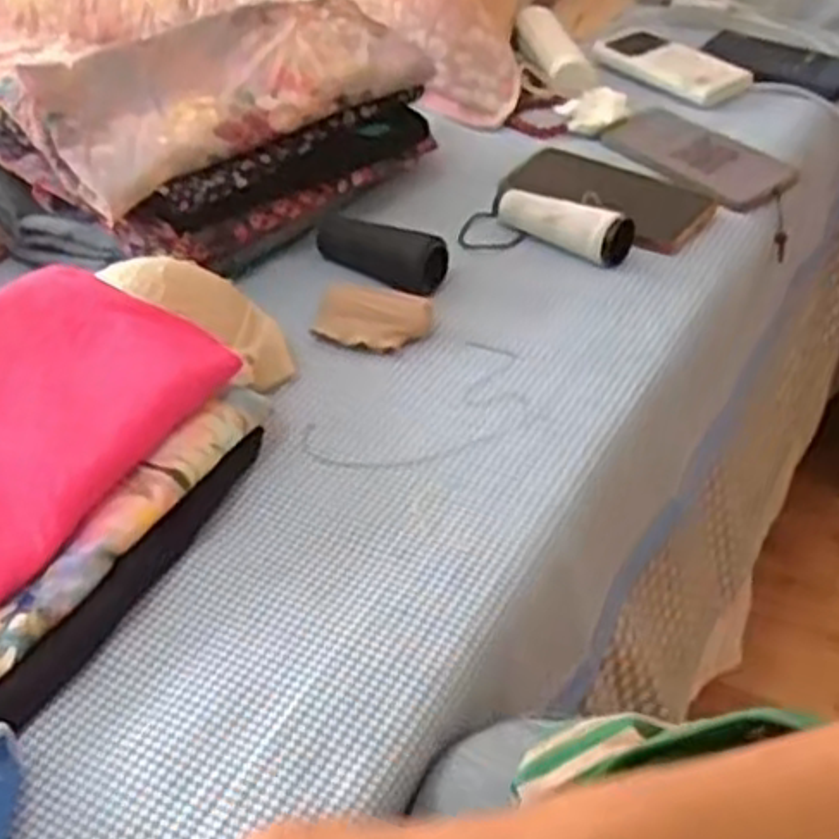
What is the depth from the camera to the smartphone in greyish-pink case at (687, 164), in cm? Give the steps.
Edge pixels: (622, 120), (775, 197)
True span across the view: about 14.5 cm
Span in pixels = sqrt((775 - 622)^2 + (197 - 120)^2) = 171 px
Focal length: about 1040 px
Depth = focal length * true span / span in pixels = 1040 * 14.5 / 171 = 88.2 cm
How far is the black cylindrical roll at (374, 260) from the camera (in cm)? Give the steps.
Edge pixels: (316, 239), (448, 270)
True span across the view: about 10.2 cm
Span in pixels = sqrt((448 - 316)^2 + (270 - 239)^2) = 136 px
Depth = focal length * true span / span in pixels = 1040 * 10.2 / 136 = 78.0 cm
